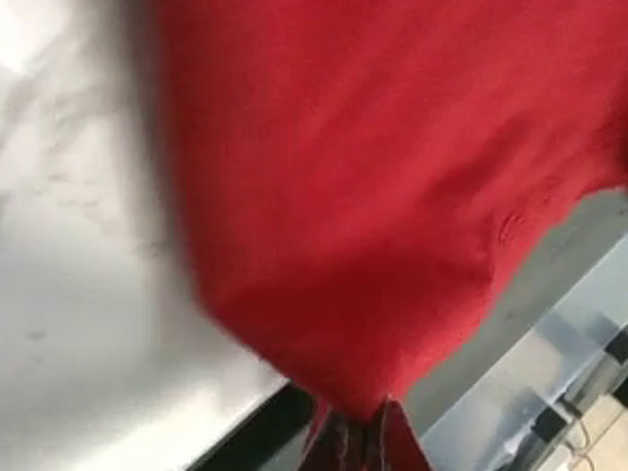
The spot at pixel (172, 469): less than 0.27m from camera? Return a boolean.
True
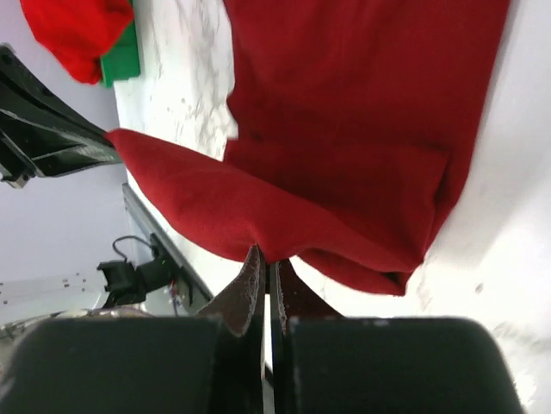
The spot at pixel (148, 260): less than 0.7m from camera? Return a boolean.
False
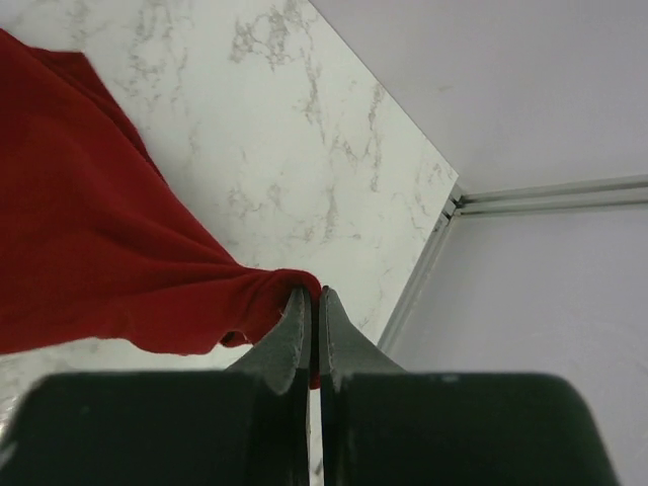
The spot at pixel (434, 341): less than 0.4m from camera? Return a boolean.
False
